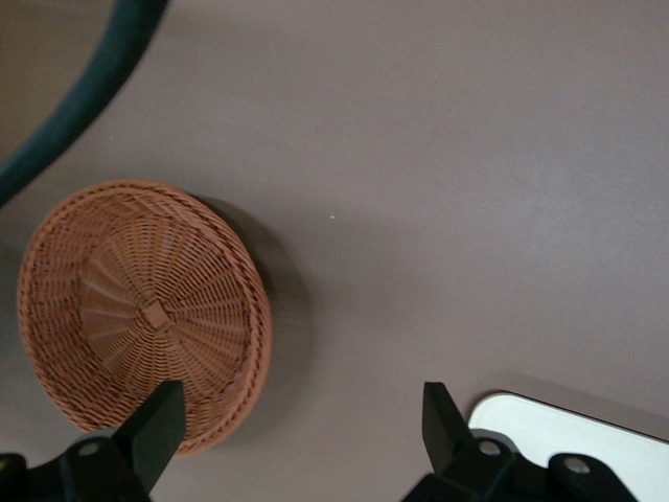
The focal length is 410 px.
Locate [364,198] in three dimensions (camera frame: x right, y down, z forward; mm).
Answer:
(27, -58, 406)

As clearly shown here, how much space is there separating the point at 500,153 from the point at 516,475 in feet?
1.095

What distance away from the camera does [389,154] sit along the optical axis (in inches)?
15.60

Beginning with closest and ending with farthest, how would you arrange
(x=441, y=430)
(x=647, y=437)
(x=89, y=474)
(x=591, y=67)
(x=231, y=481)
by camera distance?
(x=89, y=474), (x=441, y=430), (x=591, y=67), (x=647, y=437), (x=231, y=481)

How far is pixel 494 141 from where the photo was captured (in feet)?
1.234

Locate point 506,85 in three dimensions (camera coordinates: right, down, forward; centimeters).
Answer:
(15.4, -15.6, 36.8)

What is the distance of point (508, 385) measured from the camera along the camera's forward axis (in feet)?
1.319

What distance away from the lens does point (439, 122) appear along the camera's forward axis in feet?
1.258

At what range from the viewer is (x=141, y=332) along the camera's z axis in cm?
45.7

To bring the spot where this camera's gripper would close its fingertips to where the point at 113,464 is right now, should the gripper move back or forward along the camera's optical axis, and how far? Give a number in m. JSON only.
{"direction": "back", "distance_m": 0.067}

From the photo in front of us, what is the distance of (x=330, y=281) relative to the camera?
1.390 feet

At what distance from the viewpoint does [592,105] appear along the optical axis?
0.357 meters

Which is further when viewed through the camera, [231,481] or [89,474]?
[231,481]

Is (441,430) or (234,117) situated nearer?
(441,430)

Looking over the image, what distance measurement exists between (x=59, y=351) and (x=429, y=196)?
1.457 feet

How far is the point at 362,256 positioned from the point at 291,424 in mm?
207

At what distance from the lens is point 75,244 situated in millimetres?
445

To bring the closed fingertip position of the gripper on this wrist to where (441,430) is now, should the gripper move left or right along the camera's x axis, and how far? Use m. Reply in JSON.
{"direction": "right", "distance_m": 0.043}

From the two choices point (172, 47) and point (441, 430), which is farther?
point (172, 47)

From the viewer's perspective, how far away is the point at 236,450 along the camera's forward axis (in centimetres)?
47.2

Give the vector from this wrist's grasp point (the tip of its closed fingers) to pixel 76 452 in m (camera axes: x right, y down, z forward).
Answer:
(-0.053, -0.003, -0.062)

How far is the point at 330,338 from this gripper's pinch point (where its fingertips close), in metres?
0.271

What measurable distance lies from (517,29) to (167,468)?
0.608 m

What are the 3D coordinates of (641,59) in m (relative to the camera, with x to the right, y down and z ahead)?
(0.260, -0.169, 0.346)

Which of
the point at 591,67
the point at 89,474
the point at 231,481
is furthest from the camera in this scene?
the point at 231,481

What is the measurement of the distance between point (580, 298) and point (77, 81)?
0.575m

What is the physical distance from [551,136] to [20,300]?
566 millimetres
